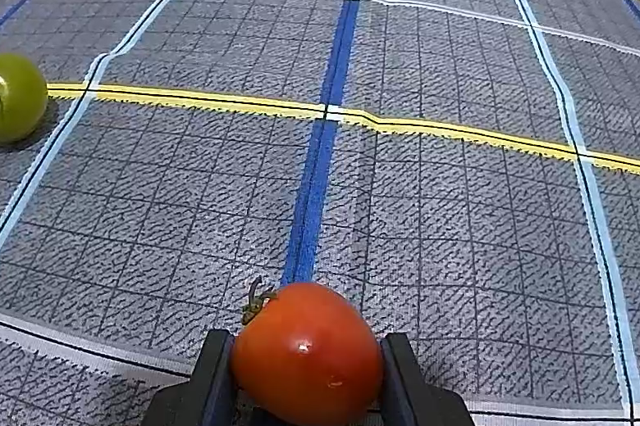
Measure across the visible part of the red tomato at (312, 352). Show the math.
Actual span ≈ 3.0 cm
Edge pixels: (276, 417), (344, 299)
Span in the image = √((344 − 276)² + (417 − 299)²) = 136 px
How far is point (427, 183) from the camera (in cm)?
16.8
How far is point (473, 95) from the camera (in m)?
0.202
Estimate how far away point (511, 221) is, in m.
0.158
